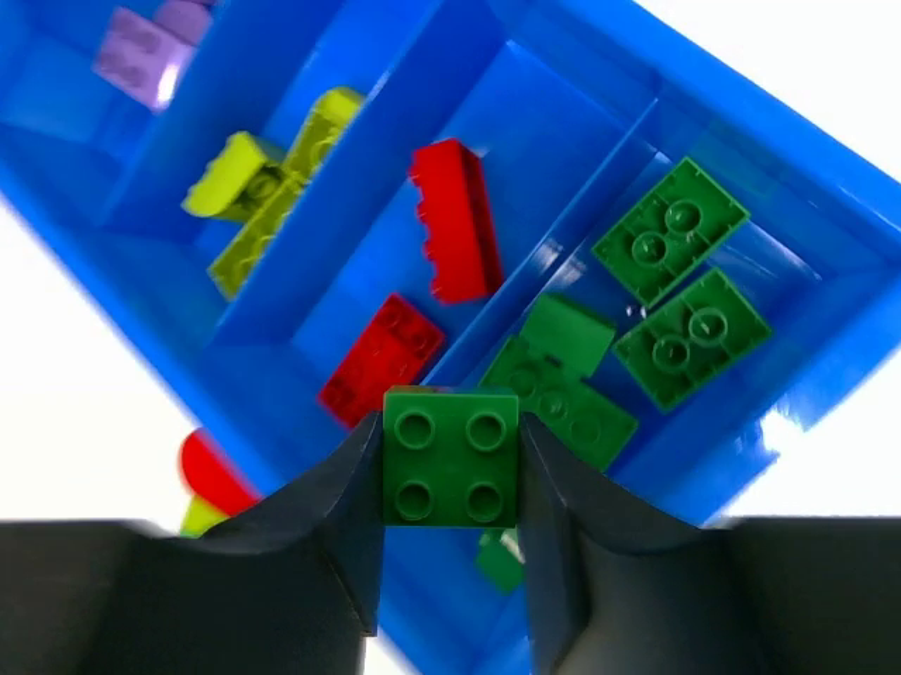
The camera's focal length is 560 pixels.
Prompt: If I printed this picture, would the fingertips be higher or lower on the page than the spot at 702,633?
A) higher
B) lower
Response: A

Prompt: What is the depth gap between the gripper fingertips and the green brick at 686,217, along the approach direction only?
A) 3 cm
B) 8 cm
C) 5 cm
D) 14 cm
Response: B

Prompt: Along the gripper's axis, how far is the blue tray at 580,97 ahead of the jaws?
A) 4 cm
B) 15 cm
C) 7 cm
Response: B

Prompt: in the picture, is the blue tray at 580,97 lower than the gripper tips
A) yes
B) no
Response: B

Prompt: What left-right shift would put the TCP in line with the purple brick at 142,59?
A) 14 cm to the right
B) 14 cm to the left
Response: B

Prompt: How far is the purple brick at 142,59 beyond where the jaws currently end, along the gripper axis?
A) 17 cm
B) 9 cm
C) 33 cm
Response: A

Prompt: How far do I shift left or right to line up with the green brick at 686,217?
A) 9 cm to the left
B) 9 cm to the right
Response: B

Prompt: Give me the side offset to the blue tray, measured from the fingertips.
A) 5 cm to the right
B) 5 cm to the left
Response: A

